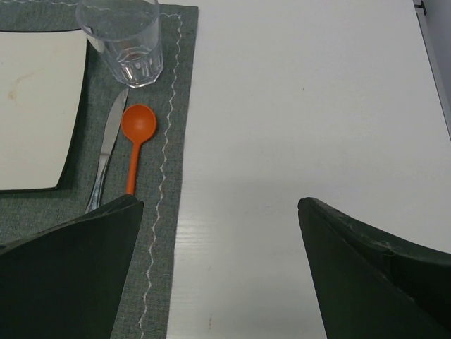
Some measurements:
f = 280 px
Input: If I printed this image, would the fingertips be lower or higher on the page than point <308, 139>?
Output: In the image, the fingertips appear lower than point <308, 139>.
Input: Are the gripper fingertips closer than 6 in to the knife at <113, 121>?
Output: no
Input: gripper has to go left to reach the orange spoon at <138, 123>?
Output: yes
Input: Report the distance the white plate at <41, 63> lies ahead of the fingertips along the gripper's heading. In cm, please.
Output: 24.0 cm in the pointing direction.
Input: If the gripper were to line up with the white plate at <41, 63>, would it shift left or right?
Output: Easy: left.
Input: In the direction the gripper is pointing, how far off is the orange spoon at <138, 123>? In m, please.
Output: 0.163 m from the fingertips.
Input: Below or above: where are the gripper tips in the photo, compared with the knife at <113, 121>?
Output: The gripper tips appear below the knife at <113, 121> in the photo.
